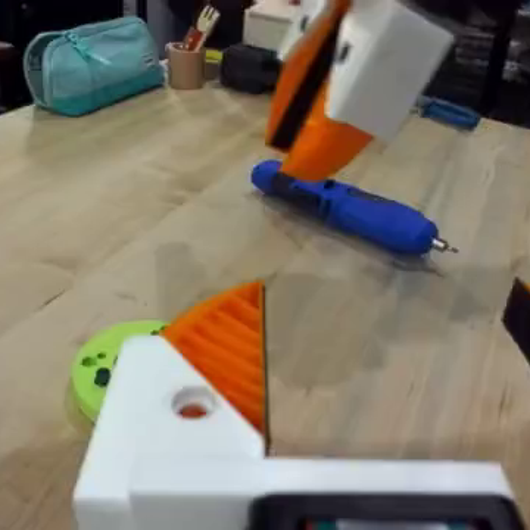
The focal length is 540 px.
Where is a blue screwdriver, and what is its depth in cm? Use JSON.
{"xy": [346, 214], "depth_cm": 52.7}
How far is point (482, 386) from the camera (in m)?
0.39
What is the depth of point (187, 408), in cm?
11.3
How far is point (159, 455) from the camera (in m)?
0.10
